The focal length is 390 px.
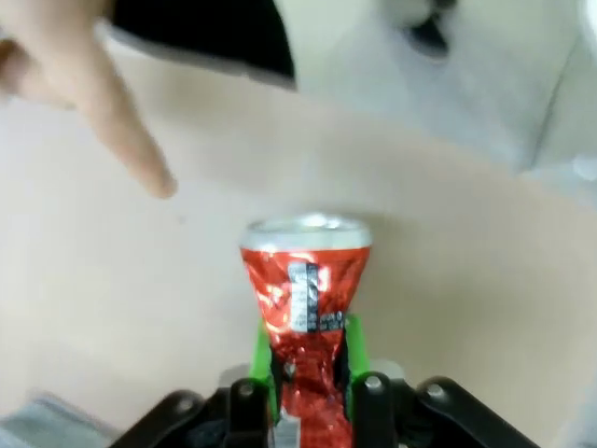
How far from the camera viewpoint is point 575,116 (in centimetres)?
93.3

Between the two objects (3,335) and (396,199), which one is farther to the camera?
(3,335)

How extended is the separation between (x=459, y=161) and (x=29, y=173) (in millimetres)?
306

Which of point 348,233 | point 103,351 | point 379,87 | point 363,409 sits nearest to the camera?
point 363,409

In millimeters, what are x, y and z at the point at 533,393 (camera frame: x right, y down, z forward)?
(161, 114, 216)

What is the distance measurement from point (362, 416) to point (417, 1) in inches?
46.75

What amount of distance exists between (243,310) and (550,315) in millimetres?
201

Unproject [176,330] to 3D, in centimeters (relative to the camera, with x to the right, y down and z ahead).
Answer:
(-8.0, 6.9, 24.3)

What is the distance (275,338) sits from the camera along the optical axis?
0.406 ft

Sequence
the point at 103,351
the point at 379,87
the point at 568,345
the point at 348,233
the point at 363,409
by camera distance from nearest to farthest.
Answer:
the point at 363,409 → the point at 348,233 → the point at 568,345 → the point at 103,351 → the point at 379,87

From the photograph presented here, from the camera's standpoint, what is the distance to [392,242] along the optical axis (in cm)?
22.7

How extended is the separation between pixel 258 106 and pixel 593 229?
0.235m

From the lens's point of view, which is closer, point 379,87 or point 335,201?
point 335,201

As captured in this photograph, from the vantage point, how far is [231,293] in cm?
23.8

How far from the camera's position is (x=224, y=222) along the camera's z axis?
237 mm

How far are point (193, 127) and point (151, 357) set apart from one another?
156 mm

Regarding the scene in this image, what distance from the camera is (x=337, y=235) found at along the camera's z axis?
123mm

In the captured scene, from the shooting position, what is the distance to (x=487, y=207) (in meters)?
0.220

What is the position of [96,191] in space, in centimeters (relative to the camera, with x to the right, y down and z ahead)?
(-13.9, -2.4, 24.7)

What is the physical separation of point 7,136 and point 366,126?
0.928 feet

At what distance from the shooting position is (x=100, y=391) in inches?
9.91

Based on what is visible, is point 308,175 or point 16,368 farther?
point 16,368

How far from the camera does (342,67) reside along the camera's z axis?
1023mm
